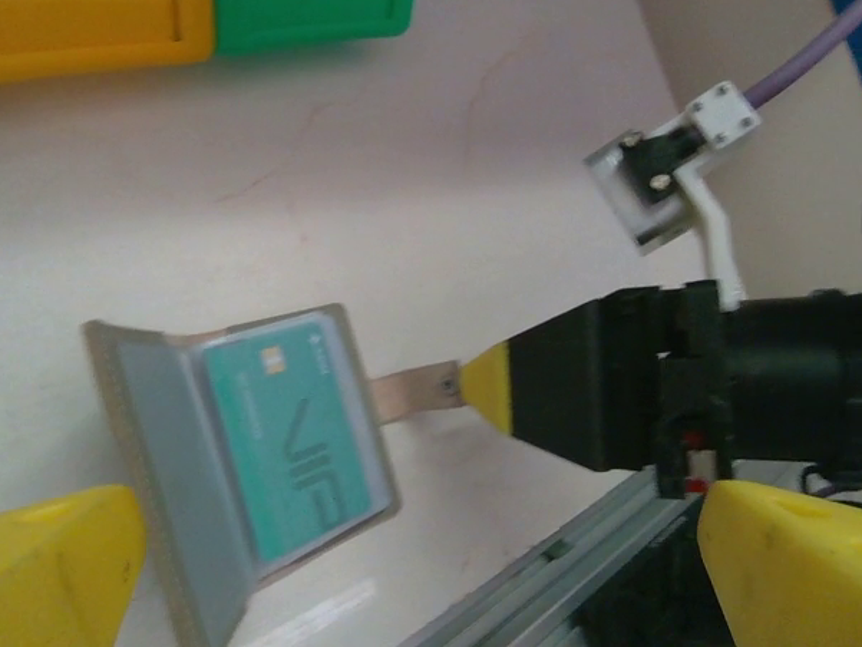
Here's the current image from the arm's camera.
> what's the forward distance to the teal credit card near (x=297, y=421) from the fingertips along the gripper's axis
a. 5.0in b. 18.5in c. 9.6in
a
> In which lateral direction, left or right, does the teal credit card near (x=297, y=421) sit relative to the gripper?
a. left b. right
a
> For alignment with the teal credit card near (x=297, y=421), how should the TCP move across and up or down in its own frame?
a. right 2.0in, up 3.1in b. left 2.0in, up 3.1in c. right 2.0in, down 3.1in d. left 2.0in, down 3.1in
d
